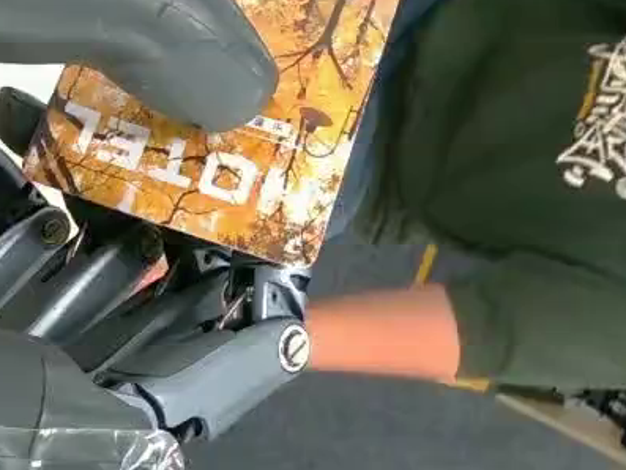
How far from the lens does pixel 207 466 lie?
1.553 meters

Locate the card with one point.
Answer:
(325, 0)

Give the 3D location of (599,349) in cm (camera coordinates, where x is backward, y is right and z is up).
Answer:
(-58.9, 23.5, -9.4)

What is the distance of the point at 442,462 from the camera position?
2.208m

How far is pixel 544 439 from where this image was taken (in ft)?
8.616

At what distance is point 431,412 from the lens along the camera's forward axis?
6.852 ft

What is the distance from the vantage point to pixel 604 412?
191.7cm

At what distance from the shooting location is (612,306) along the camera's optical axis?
0.592m

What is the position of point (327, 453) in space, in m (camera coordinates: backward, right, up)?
(-1.825, 0.032, -0.571)

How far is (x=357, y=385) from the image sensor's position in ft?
5.996

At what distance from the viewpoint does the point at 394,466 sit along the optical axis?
2.044 meters
